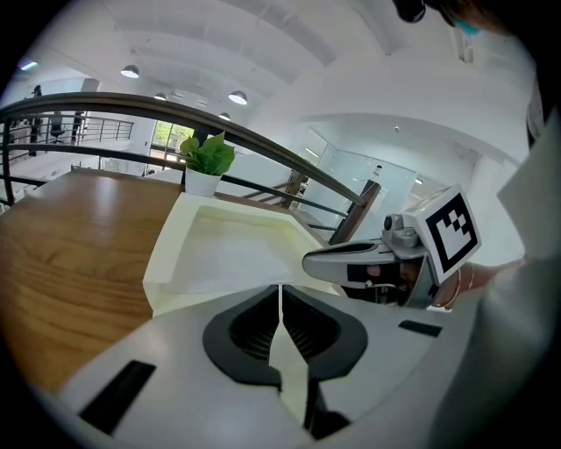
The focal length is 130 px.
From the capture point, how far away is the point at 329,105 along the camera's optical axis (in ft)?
6.330

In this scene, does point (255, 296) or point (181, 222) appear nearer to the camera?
point (255, 296)

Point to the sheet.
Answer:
[294,386]

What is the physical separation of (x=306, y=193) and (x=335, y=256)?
4.165m

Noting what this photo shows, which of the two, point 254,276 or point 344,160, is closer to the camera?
point 254,276

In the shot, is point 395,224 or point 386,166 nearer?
point 395,224

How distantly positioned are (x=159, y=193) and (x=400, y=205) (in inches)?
147.16

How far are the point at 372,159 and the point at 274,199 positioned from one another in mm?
2916

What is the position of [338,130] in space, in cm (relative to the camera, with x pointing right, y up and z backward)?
(168.5, 264.3, -314.9)

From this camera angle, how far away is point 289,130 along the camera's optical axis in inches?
117.31

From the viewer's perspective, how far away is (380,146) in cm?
260.5

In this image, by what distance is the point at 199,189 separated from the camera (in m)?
0.327

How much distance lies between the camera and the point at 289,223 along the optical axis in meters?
0.381

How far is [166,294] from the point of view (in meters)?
0.121

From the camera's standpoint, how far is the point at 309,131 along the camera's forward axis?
319.2 centimetres

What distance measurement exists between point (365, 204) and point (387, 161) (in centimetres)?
253.8

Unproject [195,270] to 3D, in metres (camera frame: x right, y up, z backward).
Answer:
(-0.128, -0.073, -0.174)

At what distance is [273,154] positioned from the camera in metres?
0.598
